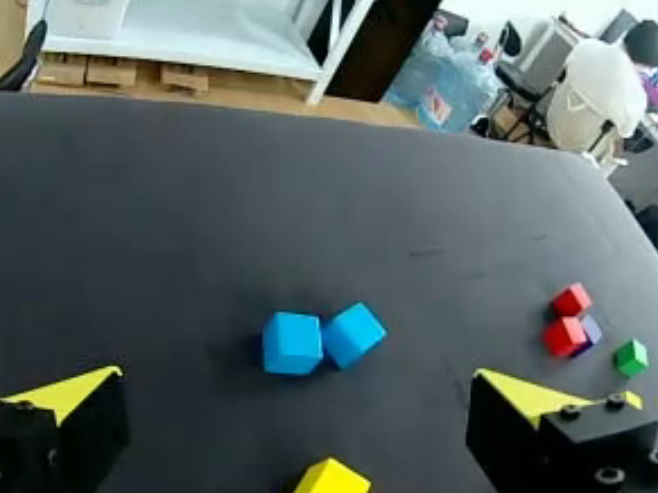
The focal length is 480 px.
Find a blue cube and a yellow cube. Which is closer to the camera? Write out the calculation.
Blue cube: at (290, 333), depth ≈ 28.9 cm
Yellow cube: at (331, 491), depth ≈ 22.8 cm
Depths: 22.8 < 28.9
Closer: yellow cube
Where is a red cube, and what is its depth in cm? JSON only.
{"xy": [568, 338], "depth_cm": 40.0}
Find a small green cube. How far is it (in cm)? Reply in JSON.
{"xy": [631, 360], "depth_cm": 42.7}
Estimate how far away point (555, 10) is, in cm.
255.6
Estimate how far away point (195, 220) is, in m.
0.355
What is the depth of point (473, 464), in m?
0.302
